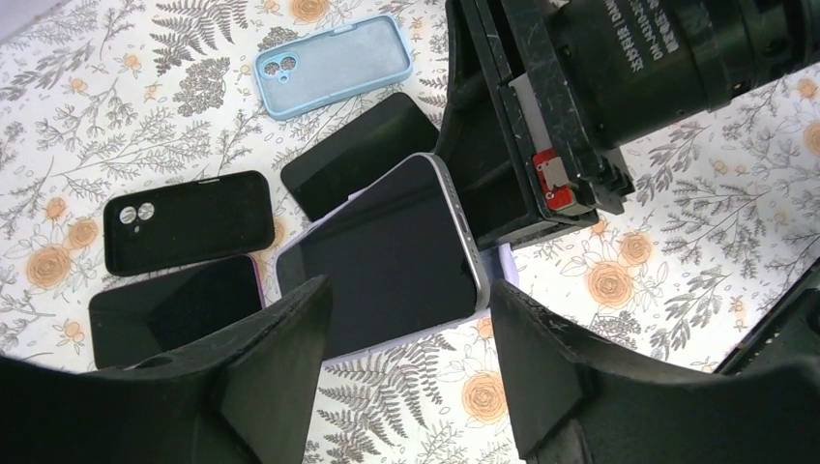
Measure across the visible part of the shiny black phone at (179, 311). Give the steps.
Physical size ≈ 14.7 cm
Endpoints: (92, 335), (259, 289)
Apparent size = √((259 - 92)² + (335 - 289)²) = 173 px
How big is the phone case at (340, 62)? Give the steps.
Physical size ≈ 15.5 cm
Endpoints: (260, 90), (404, 41)
Apparent size = √((404 - 260)² + (90 - 41)²) = 152 px
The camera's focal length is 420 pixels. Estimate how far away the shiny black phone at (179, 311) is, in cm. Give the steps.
Distance = focal length × physical size / apparent size = 420 × 14.7 / 173 = 35.7 cm
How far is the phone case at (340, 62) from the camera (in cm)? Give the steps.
Distance = focal length × physical size / apparent size = 420 × 15.5 / 152 = 42.8 cm
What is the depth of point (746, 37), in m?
0.11
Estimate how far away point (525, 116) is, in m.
0.14
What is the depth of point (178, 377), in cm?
6.3
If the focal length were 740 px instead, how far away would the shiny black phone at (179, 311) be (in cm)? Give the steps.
Distance = focal length × physical size / apparent size = 740 × 14.7 / 173 = 62.9 cm
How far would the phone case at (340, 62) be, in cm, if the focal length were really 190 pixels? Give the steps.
Distance = focal length × physical size / apparent size = 190 × 15.5 / 152 = 19.4 cm
